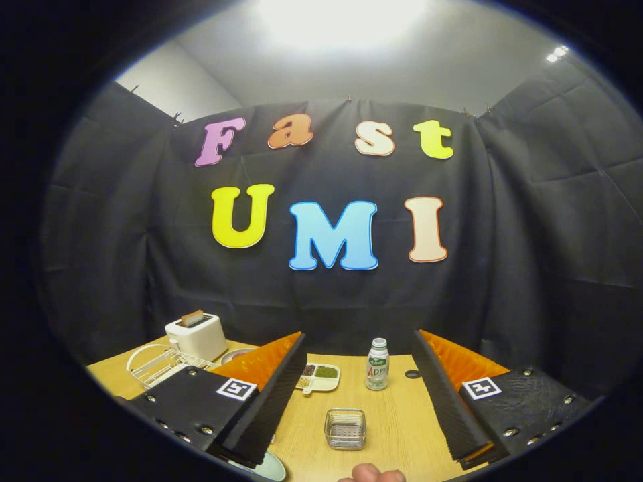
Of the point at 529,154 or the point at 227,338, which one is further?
the point at 227,338

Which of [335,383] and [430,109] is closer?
[335,383]

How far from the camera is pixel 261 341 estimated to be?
2.768ft

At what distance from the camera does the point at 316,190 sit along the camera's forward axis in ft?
2.866

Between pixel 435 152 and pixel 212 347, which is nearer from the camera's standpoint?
pixel 212 347

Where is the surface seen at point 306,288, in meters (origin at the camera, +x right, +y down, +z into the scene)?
(-0.063, 0.210, 0.843)

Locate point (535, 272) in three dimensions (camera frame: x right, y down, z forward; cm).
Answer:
(73.2, 12.2, 48.2)

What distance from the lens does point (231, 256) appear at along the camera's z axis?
0.892 meters

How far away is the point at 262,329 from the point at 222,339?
20.9 cm

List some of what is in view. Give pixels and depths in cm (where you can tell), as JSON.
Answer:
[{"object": "bottle", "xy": [378, 363], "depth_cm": 44.9}, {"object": "black cloth wall", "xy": [532, 268], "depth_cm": 50.0}, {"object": "wire basket", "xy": [344, 428]}, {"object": "white wire dish rack", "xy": [157, 365]}]

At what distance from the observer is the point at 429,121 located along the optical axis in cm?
83.9

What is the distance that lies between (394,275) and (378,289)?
0.297ft

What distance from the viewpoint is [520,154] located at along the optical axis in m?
0.537

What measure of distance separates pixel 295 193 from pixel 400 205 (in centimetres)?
43.0

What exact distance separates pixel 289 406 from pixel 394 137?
1.195m

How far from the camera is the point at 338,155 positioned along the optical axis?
0.878m

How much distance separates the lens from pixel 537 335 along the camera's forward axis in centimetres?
40.3

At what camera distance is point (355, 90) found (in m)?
0.926
